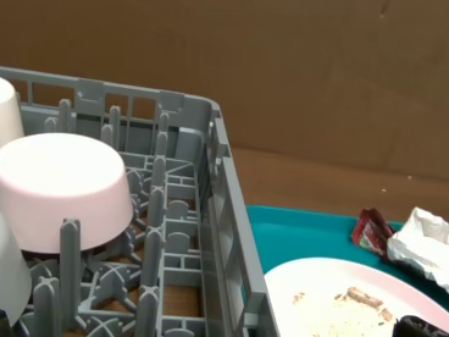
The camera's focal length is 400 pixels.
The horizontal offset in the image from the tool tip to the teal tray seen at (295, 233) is 10.3 centimeters to the right.
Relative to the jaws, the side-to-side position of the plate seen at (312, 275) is 9.5 centimeters to the right.
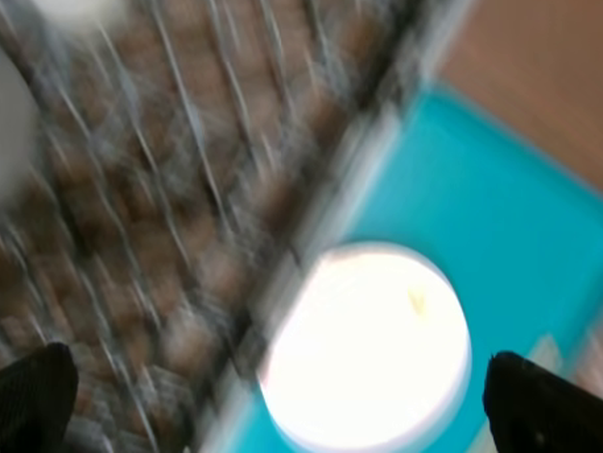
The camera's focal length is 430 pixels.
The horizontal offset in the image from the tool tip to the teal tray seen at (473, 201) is 17.2 centimeters to the right.
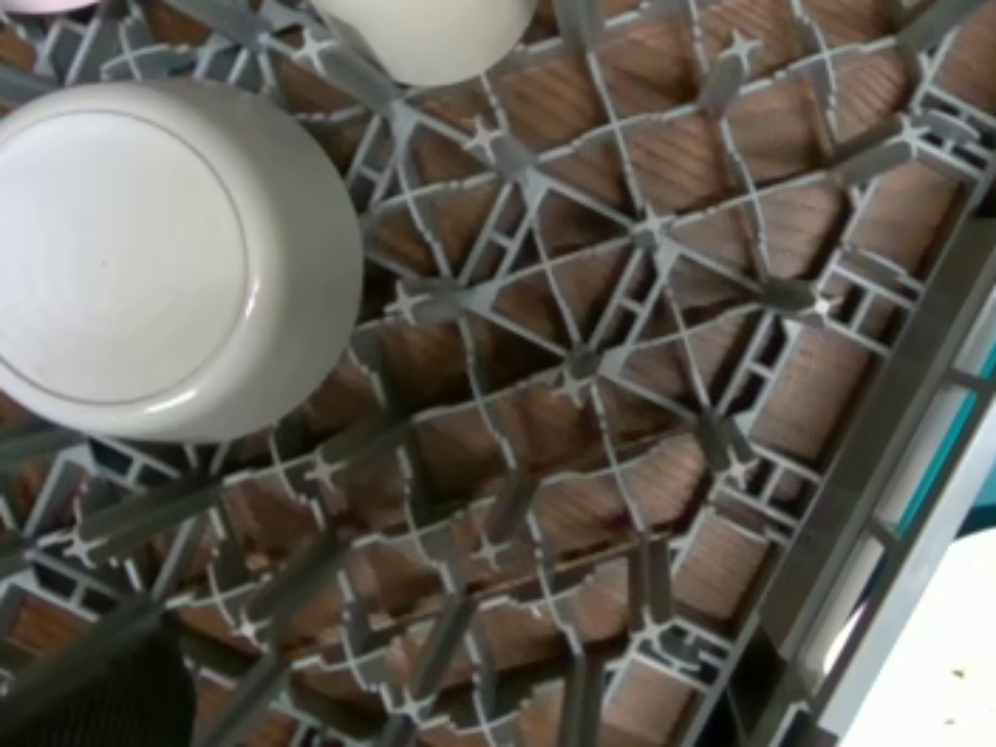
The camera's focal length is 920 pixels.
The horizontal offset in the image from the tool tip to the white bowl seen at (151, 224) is 13.1 centimeters to the left.
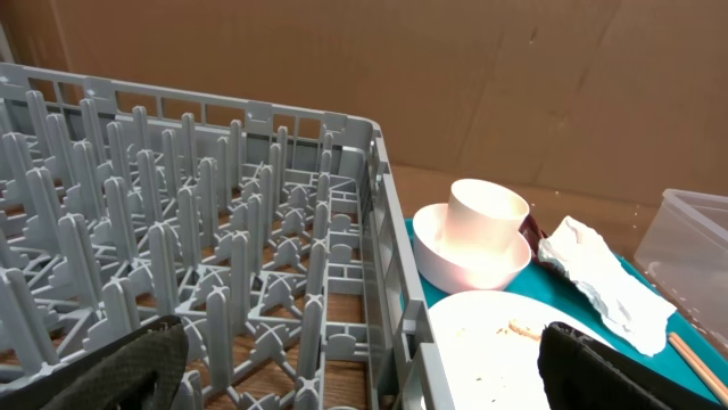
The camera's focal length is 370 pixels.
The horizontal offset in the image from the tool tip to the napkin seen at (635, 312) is 26.1 centimeters to the right.
